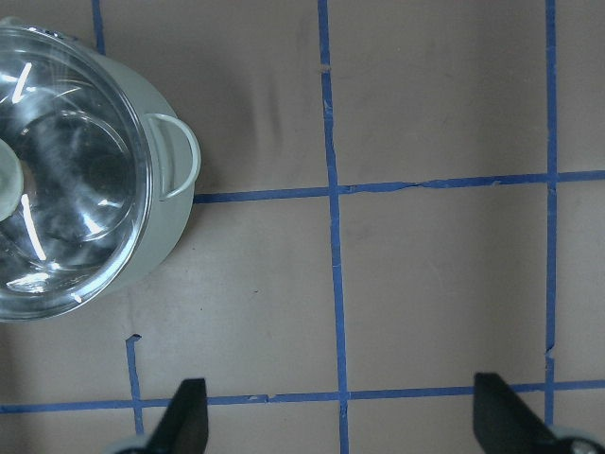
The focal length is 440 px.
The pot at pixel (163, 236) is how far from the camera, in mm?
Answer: Approximately 407 mm
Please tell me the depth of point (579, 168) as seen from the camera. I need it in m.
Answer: Approximately 0.466 m
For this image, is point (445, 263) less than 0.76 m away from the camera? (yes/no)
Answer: Yes
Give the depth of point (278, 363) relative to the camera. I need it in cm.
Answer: Approximately 50.3 cm
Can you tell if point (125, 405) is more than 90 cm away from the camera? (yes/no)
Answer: No
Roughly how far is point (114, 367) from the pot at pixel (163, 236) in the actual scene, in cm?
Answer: Approximately 20.8 cm
